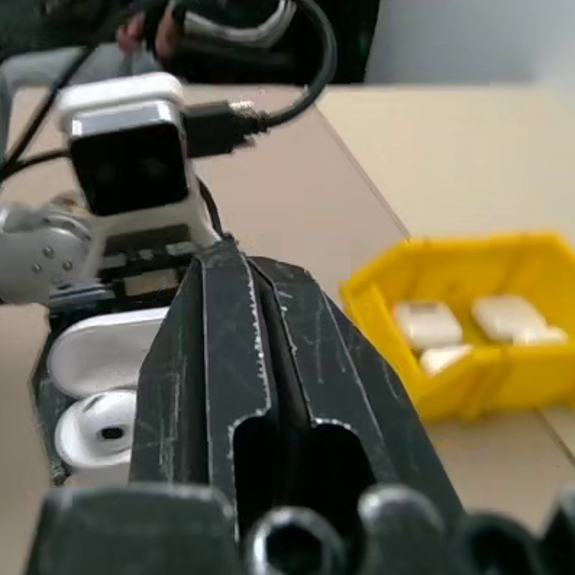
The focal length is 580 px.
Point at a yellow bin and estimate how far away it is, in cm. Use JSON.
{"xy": [538, 268], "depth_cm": 43.8}
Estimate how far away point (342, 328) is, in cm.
7.1
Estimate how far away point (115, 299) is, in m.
0.215
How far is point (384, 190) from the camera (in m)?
0.602
